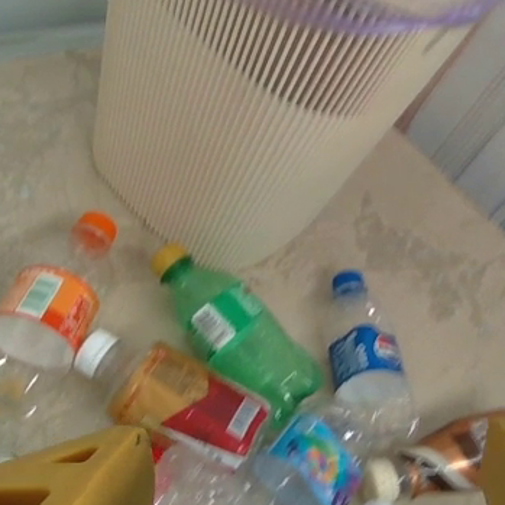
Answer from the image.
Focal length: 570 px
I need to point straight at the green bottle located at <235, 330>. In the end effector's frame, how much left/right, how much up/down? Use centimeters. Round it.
Left 6cm; down 16cm.
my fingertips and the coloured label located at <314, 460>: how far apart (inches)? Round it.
Roughly 12in.
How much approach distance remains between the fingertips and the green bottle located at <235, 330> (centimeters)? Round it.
Roughly 26cm.
